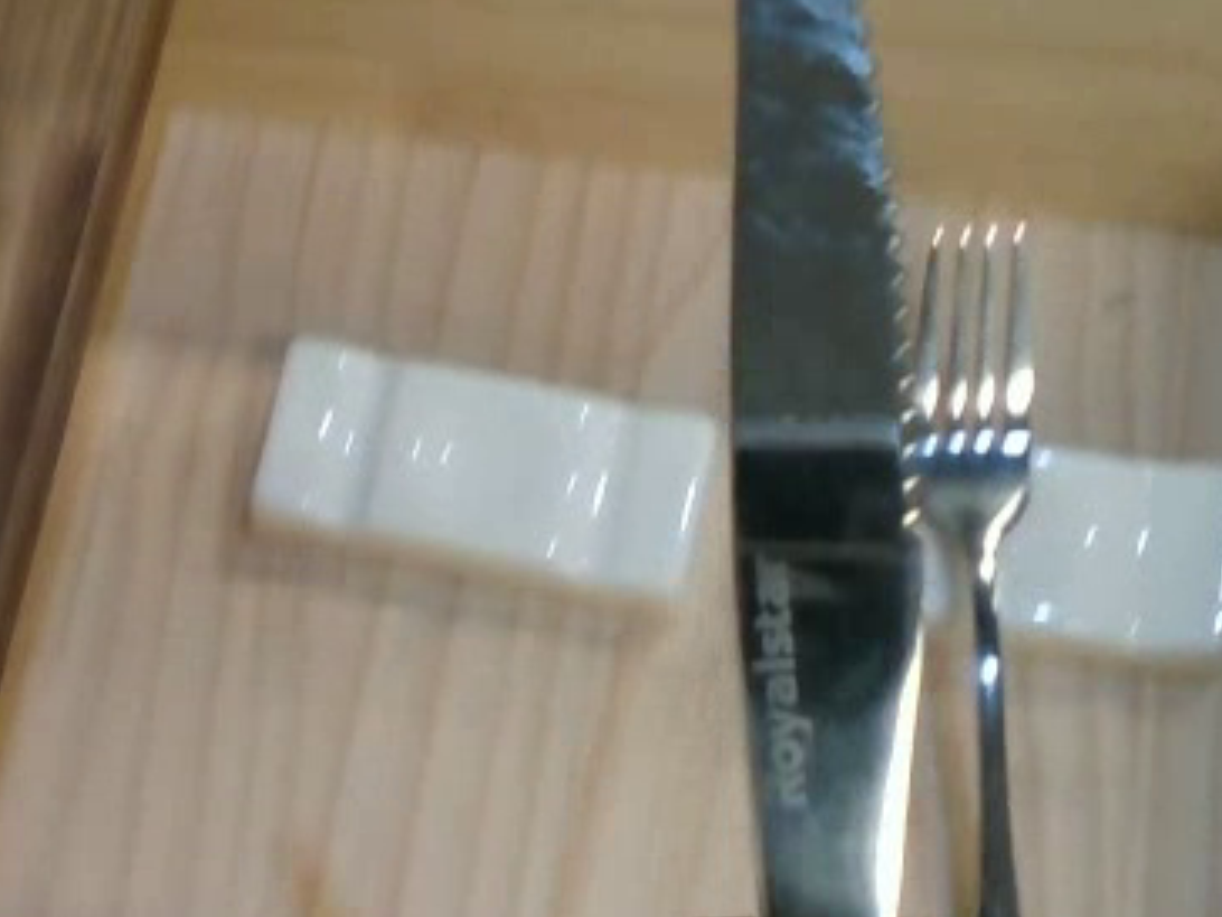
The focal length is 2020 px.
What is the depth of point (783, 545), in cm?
16.0
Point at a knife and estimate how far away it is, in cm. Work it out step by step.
Pixel: (830, 572)
Edges: (737, 500), (902, 495)
Size in pixels = sqrt((902 - 737)^2 + (500 - 495)^2) = 165 px
Actual size ≈ 1.3 cm
Depth = focal length * actual size / size in pixels = 2020 * 1.3 / 165 = 15.9 cm
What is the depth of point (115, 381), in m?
0.504
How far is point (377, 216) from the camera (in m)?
0.514
